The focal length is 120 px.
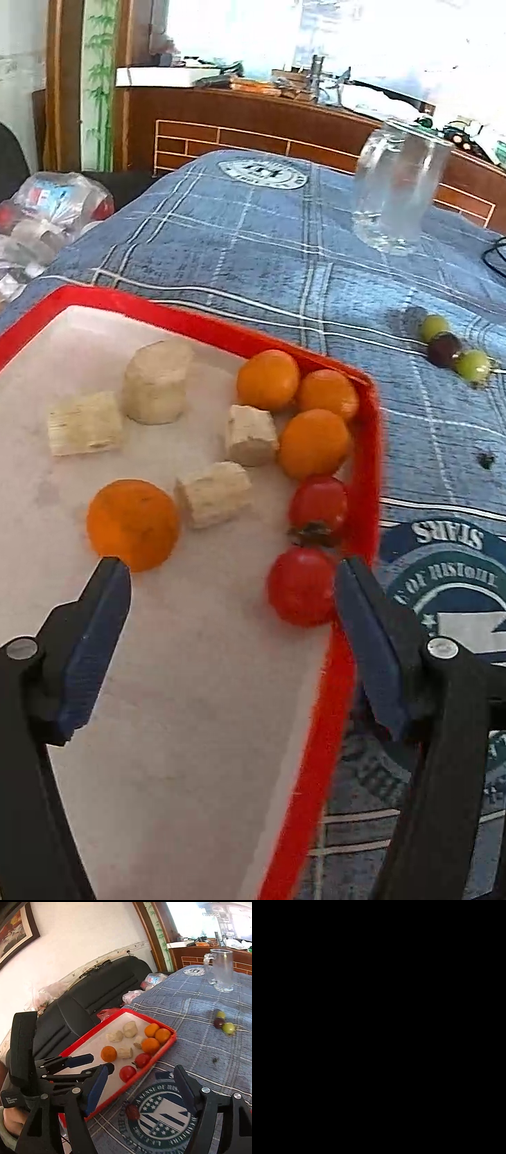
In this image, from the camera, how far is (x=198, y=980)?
409 mm

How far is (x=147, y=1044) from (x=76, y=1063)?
0.462 feet

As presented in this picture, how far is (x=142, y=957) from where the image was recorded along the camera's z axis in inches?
56.39

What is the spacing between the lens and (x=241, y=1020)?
189 millimetres

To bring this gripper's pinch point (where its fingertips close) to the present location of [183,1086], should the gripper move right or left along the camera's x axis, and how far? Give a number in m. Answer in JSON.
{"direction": "right", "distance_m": 0.028}

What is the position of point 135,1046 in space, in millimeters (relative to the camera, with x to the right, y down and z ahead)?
(21, 41, 261)

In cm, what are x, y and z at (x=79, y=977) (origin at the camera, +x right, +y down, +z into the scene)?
(-48.4, -51.1, 107.4)

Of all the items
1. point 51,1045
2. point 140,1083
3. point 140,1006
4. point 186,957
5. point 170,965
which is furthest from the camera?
point 170,965

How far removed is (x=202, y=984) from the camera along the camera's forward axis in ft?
1.225

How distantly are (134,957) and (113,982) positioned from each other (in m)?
0.414

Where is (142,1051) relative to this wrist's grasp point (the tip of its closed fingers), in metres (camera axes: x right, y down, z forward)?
(0.019, 0.007, 0.127)

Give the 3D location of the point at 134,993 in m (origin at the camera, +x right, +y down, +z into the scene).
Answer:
(0.065, -0.273, 0.913)

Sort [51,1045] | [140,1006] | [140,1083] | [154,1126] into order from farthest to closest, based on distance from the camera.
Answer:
1. [51,1045]
2. [140,1006]
3. [140,1083]
4. [154,1126]

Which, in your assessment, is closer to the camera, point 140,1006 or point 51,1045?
point 140,1006

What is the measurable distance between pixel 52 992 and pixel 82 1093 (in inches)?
43.13

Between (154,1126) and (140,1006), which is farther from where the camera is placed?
(140,1006)

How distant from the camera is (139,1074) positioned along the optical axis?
187 mm

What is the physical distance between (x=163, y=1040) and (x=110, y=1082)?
0.137 metres

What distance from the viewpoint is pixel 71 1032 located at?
92.1 cm

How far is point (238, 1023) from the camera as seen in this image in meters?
0.191

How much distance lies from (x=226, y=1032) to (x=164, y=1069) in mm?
162

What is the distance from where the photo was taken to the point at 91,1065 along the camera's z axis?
27.2 centimetres

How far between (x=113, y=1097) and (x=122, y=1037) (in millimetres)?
159

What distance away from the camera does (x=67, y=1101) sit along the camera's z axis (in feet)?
0.191

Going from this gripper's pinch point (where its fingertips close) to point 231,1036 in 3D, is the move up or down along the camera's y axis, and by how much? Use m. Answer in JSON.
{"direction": "up", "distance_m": 0.029}

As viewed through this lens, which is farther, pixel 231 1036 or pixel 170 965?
pixel 170 965

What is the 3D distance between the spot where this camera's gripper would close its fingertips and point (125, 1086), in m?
0.077
